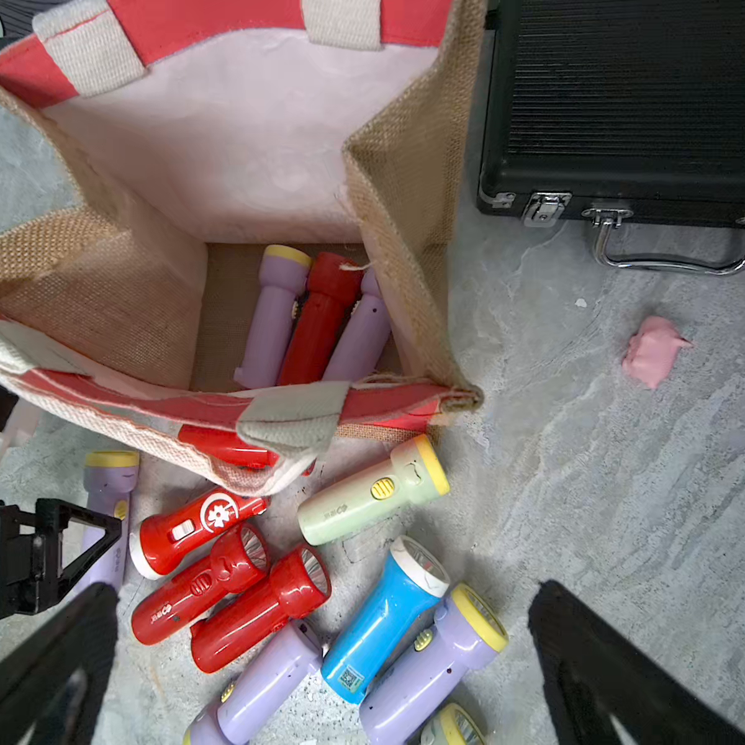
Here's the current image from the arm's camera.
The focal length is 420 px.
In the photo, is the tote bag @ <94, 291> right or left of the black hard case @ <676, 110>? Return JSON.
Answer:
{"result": "left"}
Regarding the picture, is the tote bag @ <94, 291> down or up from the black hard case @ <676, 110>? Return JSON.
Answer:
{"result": "down"}
